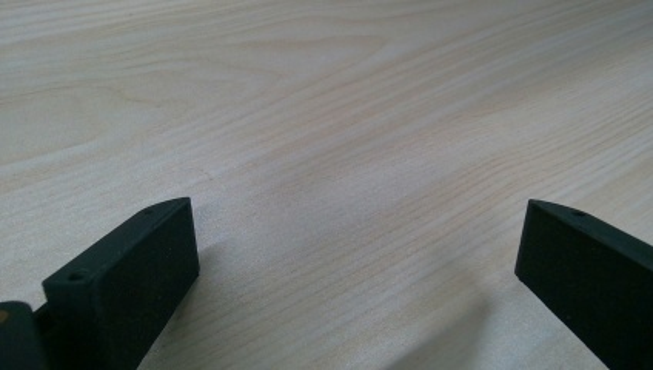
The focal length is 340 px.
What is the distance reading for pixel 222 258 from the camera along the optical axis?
0.14 metres

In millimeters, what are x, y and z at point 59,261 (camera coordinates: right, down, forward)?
(-104, 30, 129)

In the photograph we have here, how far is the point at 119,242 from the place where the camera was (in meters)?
0.07

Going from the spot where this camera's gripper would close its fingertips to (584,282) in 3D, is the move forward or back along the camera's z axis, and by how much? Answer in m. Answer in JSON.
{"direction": "back", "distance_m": 0.035}

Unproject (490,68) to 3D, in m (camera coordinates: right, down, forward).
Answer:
(0.109, -0.077, 0.221)

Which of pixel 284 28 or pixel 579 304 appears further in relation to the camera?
pixel 284 28

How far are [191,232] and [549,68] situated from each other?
0.25 m

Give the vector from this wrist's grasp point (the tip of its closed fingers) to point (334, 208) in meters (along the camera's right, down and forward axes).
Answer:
(-0.006, 0.003, 0.042)

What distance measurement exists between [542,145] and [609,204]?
45 mm

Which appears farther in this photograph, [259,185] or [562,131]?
[562,131]

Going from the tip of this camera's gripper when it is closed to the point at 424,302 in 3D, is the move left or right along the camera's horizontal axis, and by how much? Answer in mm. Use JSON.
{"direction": "right", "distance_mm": 31}

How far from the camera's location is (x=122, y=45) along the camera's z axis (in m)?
0.19

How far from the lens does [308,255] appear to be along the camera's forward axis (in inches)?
5.65

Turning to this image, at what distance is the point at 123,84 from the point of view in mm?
175

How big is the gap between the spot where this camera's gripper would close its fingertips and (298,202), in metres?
0.05

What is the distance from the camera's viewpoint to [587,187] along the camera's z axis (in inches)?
7.14

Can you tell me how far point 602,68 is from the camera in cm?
23.5

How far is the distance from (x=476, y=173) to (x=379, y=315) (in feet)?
0.30

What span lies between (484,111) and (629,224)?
94 millimetres

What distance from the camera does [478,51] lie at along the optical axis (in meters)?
0.23

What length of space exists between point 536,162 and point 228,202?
0.546 ft

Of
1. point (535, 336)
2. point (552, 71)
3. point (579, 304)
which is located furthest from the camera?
point (552, 71)

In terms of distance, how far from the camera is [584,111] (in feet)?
0.69

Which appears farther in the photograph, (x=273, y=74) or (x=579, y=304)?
(x=273, y=74)

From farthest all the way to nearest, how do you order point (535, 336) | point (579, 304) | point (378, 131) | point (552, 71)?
point (552, 71)
point (378, 131)
point (535, 336)
point (579, 304)

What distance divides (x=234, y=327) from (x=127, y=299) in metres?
0.07

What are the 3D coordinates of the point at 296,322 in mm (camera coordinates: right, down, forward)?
(-12, 54, 130)
